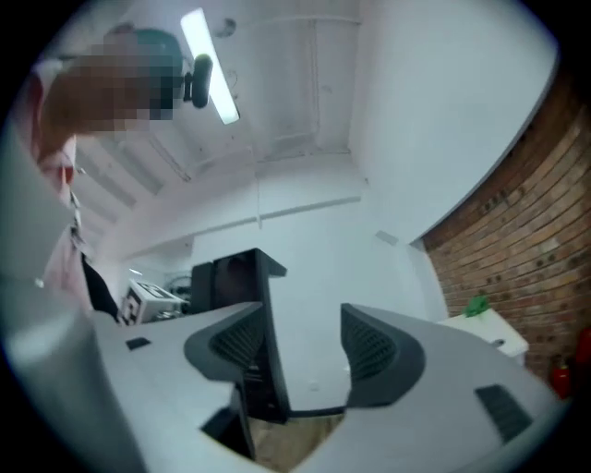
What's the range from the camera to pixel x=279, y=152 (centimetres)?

210.1 centimetres

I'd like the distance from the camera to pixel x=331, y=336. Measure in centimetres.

102.6 centimetres

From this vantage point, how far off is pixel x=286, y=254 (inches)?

56.4 inches

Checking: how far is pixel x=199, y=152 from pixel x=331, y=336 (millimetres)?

3230 millimetres

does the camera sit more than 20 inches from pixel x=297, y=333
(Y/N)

Y

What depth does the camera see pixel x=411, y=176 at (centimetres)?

89.6 centimetres

